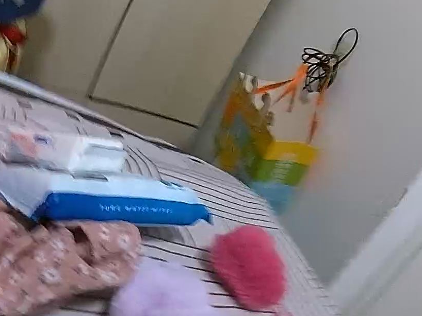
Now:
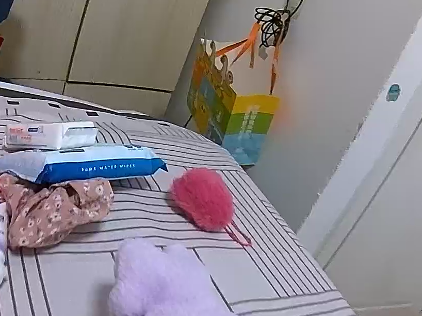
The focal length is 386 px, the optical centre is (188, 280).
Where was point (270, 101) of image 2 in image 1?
[307, 150]
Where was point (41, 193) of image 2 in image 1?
[36, 234]
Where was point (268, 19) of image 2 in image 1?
[314, 62]
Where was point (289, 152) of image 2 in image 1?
[319, 209]
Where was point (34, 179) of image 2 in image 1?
[29, 211]
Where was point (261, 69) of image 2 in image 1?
[301, 114]
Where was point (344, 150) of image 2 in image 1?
[383, 216]
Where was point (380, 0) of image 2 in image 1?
out of view
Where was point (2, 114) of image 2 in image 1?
[8, 116]
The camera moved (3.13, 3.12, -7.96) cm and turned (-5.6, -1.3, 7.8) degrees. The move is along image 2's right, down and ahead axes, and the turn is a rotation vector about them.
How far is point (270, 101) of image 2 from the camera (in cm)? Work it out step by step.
Same point in image 1: (307, 150)
Lens distortion: too large to triangulate
Depth ≈ 70.4 cm
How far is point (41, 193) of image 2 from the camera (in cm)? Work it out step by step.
Same point in image 1: (36, 234)
Lens distortion: too large to triangulate
Depth ≈ 24.0 cm
